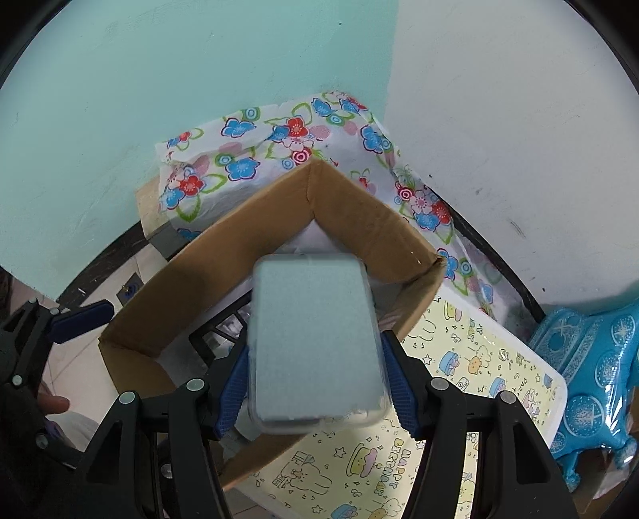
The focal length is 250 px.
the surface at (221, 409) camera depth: 7 cm.
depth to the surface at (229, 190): 46 cm.
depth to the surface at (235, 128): 48 cm.
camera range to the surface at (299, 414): 9 cm.
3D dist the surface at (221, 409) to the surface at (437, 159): 63 cm.
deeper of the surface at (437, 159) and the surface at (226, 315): The surface at (437, 159).
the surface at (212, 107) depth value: 44 cm.
